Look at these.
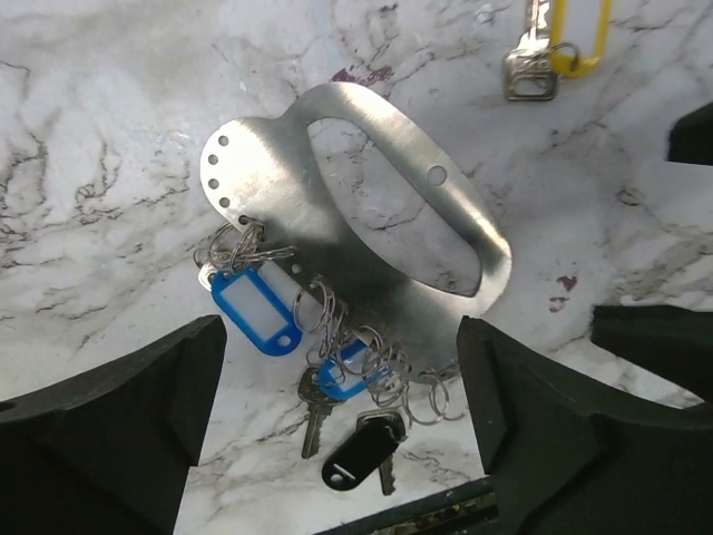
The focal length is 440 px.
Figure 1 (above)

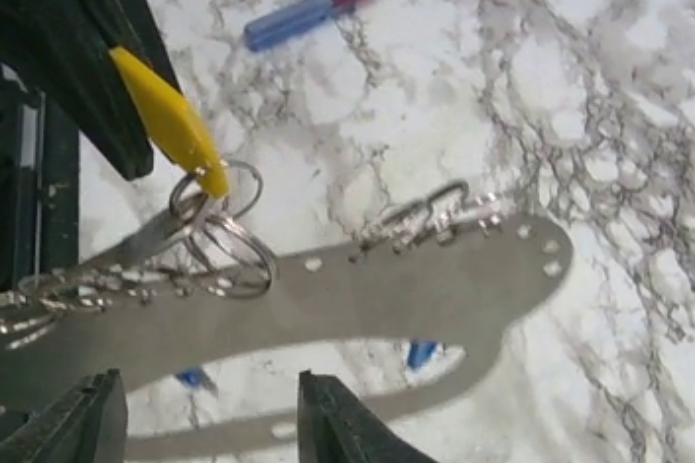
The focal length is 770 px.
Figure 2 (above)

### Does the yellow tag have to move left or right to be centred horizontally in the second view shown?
Right.

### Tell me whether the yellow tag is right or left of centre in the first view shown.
Right.

